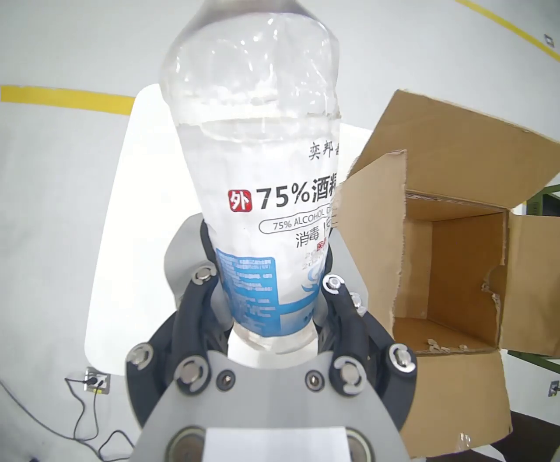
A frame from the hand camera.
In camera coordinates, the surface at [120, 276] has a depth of 392 mm.
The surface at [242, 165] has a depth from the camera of 68 mm.
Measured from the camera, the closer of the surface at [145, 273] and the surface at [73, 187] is the surface at [145, 273].
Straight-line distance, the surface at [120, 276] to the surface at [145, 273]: 47 mm.
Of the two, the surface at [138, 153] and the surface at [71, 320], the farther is the surface at [71, 320].
